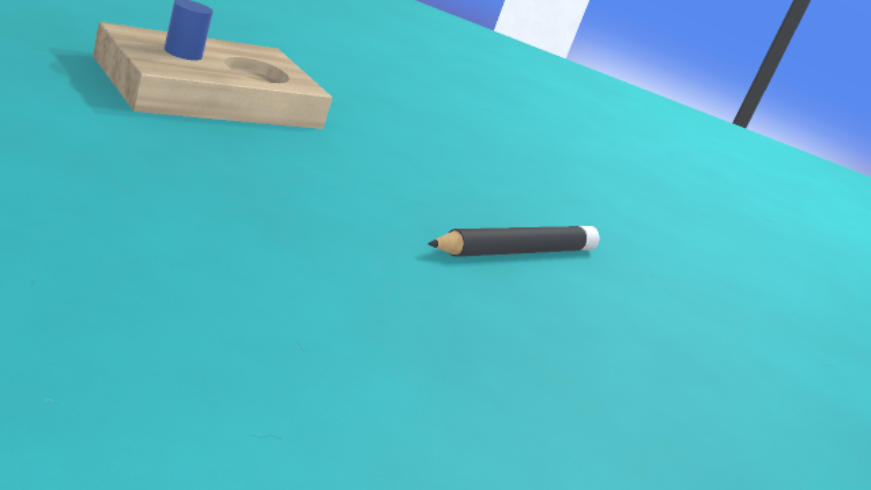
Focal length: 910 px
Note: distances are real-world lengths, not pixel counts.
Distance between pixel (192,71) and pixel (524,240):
16 cm
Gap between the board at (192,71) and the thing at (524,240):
11 cm
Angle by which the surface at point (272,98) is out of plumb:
0°
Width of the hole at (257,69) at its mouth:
3 cm
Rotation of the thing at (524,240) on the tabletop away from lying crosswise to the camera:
37°
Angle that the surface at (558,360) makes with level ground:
0°
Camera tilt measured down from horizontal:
24°
